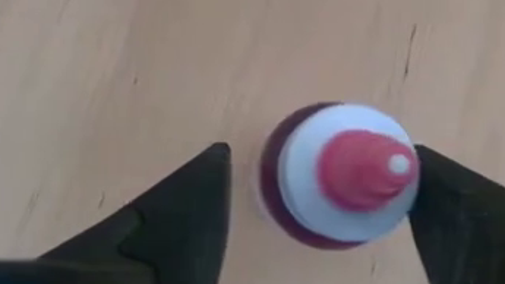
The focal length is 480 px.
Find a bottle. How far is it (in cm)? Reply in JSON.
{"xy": [340, 166], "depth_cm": 8.9}
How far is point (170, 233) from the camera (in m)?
0.07
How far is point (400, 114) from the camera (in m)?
0.19
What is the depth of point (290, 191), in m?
0.10
